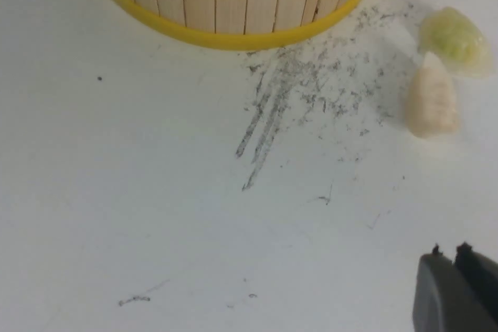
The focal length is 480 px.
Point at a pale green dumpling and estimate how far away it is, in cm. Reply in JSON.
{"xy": [451, 37], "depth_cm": 32.1}
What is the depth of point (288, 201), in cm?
29.3
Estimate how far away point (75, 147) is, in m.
0.30
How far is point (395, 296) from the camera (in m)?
0.28
